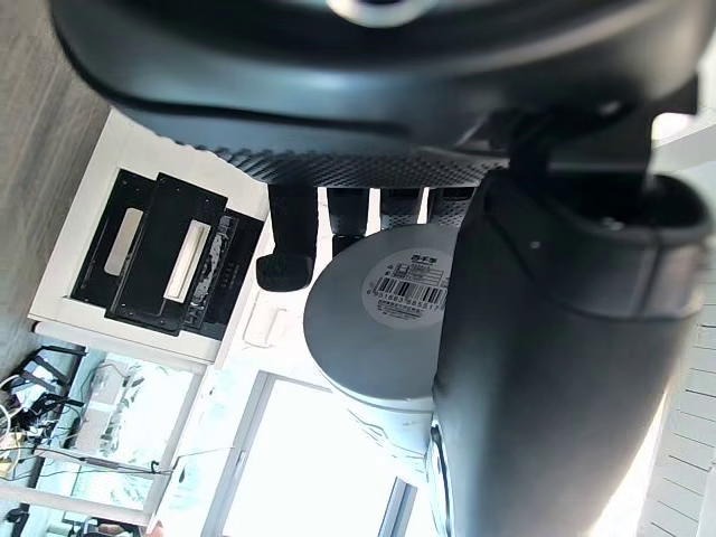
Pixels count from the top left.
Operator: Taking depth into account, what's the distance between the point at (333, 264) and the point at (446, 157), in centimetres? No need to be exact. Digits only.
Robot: 5
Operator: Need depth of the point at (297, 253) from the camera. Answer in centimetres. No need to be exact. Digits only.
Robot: 13
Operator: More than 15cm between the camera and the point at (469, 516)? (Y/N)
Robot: N
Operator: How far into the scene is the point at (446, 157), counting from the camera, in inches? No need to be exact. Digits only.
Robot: 3
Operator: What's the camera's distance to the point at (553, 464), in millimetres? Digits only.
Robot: 52
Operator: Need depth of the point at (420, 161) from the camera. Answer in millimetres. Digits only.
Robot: 77
